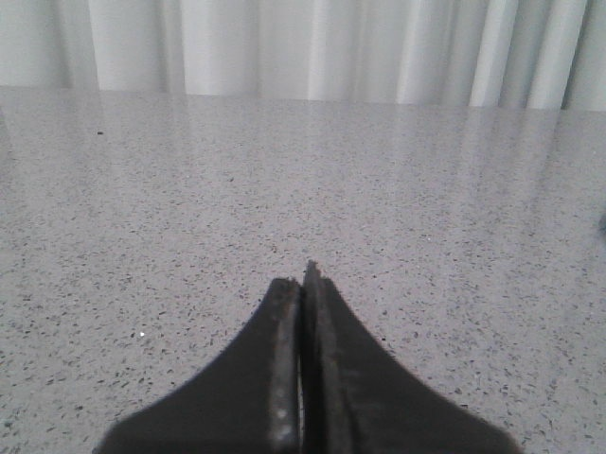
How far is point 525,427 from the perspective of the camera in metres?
0.180

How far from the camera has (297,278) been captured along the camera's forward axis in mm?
265

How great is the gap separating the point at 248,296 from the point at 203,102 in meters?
0.459

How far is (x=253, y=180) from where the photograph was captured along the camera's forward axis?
39.7cm

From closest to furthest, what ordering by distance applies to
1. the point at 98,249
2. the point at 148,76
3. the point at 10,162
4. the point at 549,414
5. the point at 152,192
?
the point at 549,414 < the point at 98,249 < the point at 152,192 < the point at 10,162 < the point at 148,76

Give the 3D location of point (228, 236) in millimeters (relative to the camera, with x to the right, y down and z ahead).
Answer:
(-50, 20, 306)

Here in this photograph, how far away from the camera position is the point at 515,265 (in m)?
0.285

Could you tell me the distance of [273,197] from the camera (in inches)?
14.41

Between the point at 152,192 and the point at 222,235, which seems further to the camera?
the point at 152,192

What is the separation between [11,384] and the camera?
0.625ft

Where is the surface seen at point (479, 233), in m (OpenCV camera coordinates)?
(0.121, 0.019, 0.320)

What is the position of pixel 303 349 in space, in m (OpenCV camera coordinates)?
(0.000, 0.032, 0.102)

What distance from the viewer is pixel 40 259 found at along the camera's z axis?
27.5cm

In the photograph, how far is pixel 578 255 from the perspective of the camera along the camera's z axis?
297 mm

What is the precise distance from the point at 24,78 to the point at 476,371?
2.394 feet

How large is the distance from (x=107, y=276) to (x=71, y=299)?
23 millimetres

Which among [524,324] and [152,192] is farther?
[152,192]

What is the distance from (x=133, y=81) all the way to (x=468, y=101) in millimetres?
497

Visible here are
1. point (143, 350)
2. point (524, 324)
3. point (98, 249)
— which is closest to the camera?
point (143, 350)

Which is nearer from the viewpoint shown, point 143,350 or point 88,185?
point 143,350

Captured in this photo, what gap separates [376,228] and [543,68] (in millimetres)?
499

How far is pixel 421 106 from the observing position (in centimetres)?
67.2

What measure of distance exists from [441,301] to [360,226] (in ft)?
0.294
